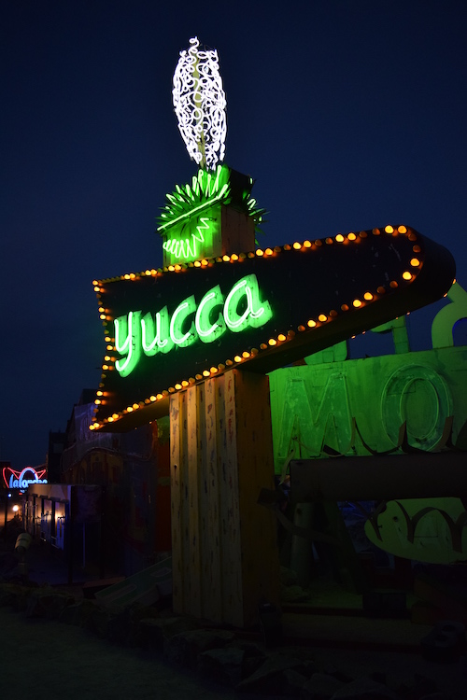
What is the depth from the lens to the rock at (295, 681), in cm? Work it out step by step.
Edges: (295, 670), (295, 697)
Real size across the view ≈ 23.4 cm
Size in the image = 697 - 670 = 27 px
Focal length ≈ 550 px
Depth = focal length · real size / size in the image = 550 · 23.4 / 27 = 476.7 cm
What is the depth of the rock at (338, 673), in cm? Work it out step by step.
Edges: (323, 670), (354, 677)
Real size across the view ≈ 28.1 cm
Size in the image = √((354 - 323)² + (677 - 670)²) = 32 px
Depth = focal length · real size / size in the image = 550 · 28.1 / 32 = 483.0 cm
